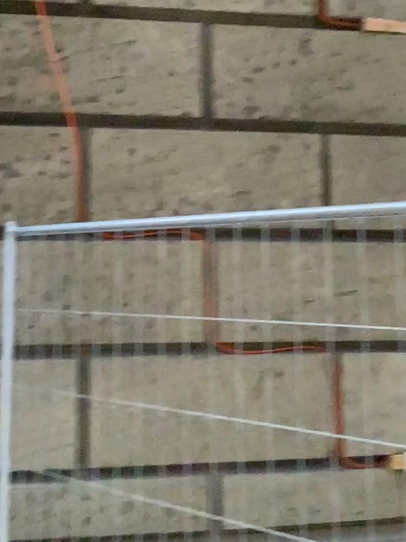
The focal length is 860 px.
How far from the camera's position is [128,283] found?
375cm

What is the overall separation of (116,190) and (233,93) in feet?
2.35

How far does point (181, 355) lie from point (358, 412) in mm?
889

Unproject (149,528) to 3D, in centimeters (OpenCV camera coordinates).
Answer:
(-23, 107, 373)

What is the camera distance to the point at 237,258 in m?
3.80

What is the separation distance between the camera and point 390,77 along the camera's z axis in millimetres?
4044

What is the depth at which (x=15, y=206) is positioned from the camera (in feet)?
12.2

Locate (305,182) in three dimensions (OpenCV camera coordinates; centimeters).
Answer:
(48, -41, 398)

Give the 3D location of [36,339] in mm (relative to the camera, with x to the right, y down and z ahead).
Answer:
(-717, 293, 3708)

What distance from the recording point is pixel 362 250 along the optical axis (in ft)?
13.1

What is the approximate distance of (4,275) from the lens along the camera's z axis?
10.7 feet

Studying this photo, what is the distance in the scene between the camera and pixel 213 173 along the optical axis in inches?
153

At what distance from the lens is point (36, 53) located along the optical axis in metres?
3.70

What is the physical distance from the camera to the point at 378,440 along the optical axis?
13.2ft

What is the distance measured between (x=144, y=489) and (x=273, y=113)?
1.75 m
